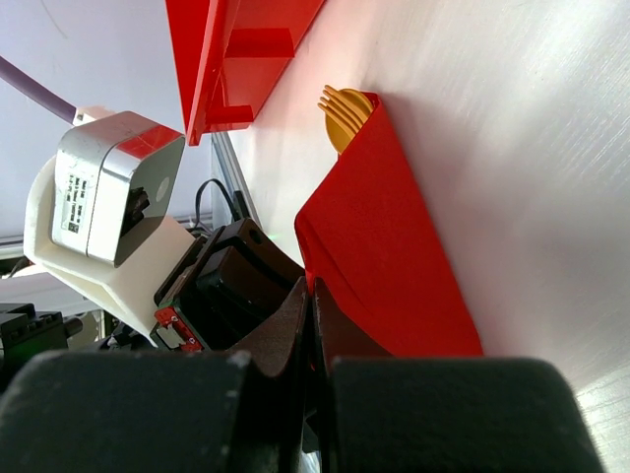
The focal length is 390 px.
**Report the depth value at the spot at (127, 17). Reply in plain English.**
Around 552 millimeters.

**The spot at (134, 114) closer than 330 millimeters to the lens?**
Yes.

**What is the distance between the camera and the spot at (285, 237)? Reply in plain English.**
416 millimeters, roughly.

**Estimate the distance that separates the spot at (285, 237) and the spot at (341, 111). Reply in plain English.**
Roughly 205 millimeters.

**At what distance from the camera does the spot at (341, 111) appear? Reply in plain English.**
I'd estimate 233 millimeters.

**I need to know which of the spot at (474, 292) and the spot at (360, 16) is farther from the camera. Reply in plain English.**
The farther one is the spot at (360, 16).

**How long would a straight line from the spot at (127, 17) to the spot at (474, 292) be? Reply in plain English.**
roughly 617 millimeters

